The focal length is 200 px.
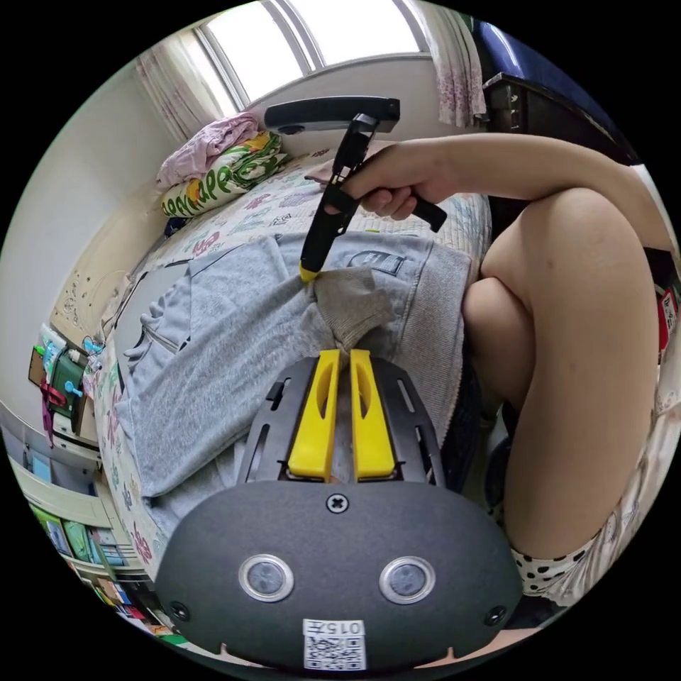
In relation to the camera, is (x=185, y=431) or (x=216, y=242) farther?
(x=216, y=242)

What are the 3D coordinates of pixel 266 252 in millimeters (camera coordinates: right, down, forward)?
(-165, -200, 375)

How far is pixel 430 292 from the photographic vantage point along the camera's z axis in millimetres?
242

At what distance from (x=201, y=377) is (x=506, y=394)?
482 mm

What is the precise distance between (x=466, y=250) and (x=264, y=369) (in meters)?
0.39

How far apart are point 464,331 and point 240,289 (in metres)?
0.39

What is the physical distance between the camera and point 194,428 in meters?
0.23

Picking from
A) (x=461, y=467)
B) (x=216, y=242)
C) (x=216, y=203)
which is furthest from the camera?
(x=216, y=203)

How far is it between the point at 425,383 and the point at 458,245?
0.885ft

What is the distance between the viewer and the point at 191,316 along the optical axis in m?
0.36

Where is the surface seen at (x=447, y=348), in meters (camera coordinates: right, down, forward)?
(0.122, 0.002, 0.218)

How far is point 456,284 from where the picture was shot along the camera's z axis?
9.83 inches

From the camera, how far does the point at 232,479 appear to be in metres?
0.18

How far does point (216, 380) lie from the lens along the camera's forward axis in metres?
0.26

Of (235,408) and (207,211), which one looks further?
(207,211)

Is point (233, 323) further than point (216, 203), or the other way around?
point (216, 203)

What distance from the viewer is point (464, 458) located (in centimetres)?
18.2

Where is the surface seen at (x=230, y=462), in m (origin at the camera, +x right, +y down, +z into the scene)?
(-0.141, 0.143, 0.200)

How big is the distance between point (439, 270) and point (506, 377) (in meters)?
0.18

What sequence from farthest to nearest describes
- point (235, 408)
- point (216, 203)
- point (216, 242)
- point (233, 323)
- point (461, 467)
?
point (216, 203), point (216, 242), point (233, 323), point (235, 408), point (461, 467)

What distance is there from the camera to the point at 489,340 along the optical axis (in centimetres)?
22.5

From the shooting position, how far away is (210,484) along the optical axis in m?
0.20

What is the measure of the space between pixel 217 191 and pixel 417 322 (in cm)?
135.7
